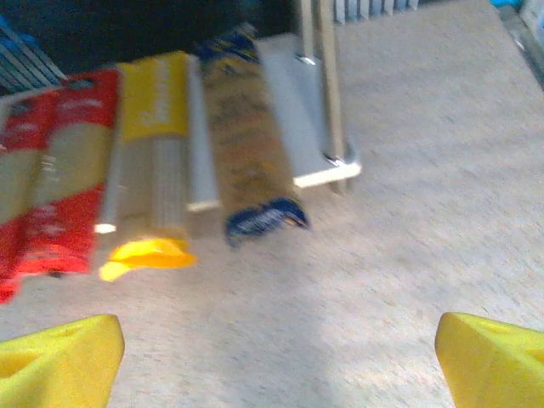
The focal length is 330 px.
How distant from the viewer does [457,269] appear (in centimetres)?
32.8

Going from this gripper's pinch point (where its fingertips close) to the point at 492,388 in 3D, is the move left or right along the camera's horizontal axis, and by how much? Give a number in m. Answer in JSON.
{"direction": "right", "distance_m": 0.046}

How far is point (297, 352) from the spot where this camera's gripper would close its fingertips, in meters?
0.25

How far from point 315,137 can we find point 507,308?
0.804ft

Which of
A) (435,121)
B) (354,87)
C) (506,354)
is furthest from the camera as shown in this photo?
(354,87)

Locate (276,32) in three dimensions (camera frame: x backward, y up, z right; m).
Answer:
(-0.540, 0.285, 0.006)

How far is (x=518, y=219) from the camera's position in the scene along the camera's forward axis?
33.7cm

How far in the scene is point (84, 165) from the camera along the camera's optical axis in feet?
1.21

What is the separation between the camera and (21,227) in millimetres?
355

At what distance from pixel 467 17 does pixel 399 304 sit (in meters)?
0.43

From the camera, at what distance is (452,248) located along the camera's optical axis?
13.28 inches

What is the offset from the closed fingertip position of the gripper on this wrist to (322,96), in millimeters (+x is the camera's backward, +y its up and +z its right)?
(-173, 123, 38)

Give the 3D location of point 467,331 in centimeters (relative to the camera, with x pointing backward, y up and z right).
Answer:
(-7.9, -3.0, 4.7)

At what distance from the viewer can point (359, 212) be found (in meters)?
0.38

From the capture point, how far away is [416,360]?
299 millimetres

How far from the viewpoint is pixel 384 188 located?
38.3 cm

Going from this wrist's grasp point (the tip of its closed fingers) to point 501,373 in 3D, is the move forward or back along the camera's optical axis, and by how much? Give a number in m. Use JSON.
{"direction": "back", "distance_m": 0.025}

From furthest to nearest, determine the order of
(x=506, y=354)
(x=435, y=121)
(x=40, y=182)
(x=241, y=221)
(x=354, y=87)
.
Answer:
(x=354, y=87), (x=435, y=121), (x=40, y=182), (x=241, y=221), (x=506, y=354)

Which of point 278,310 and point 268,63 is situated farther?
point 268,63

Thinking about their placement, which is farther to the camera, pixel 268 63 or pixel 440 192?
pixel 268 63

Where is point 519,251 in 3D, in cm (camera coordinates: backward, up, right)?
(-32.4, -4.3, 24.3)

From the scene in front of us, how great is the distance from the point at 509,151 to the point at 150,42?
0.54 metres

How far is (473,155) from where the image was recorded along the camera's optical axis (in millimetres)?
380

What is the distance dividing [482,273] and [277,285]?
20.3cm

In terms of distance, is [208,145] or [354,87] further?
[354,87]

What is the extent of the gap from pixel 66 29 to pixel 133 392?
1.767 ft

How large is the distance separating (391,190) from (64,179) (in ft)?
1.19
